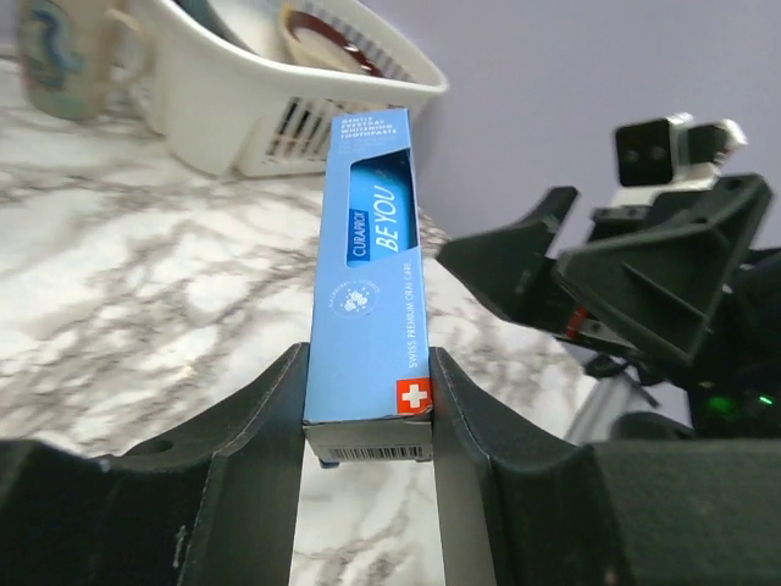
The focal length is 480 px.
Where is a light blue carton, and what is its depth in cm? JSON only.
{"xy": [367, 412], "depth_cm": 12.8}
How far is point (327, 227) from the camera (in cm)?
17.9
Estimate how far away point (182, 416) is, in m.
0.349
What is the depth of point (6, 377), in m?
0.310
